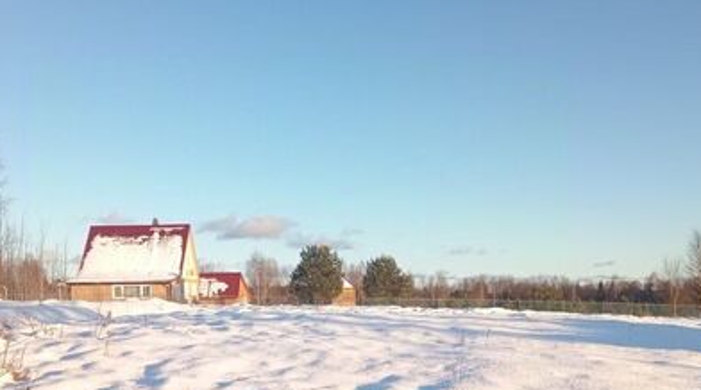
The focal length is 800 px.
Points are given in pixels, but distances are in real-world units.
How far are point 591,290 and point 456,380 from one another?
189ft

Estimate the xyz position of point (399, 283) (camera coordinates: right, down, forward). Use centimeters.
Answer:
(299, 544, 4905)

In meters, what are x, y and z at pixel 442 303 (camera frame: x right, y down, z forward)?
(4.00, 4.74, 35.04)

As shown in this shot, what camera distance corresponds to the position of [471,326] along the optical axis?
12.1 metres

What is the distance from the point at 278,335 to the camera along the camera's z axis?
1072 cm

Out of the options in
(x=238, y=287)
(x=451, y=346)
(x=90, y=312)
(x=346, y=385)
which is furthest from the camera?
(x=238, y=287)

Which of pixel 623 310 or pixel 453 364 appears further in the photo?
pixel 623 310

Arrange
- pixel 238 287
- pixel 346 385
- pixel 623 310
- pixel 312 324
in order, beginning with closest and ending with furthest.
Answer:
pixel 346 385 < pixel 312 324 < pixel 623 310 < pixel 238 287

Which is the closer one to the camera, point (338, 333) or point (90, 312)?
point (338, 333)

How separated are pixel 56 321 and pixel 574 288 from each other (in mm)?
51752

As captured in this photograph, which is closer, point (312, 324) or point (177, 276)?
point (312, 324)

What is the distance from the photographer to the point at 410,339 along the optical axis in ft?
33.9

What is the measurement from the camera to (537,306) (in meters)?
34.5

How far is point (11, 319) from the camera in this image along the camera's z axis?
42.1 ft

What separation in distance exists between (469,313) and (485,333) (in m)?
5.32

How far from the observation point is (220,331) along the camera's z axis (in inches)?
435

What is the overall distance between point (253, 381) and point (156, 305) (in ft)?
38.5

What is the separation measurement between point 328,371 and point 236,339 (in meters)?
2.43

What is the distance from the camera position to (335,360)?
28.5ft

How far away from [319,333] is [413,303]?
26272 mm

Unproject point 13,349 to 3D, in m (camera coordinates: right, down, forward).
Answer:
(-3.94, 1.81, 9.04)

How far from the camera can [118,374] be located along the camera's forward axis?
7.93 m

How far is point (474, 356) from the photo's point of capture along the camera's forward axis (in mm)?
8648
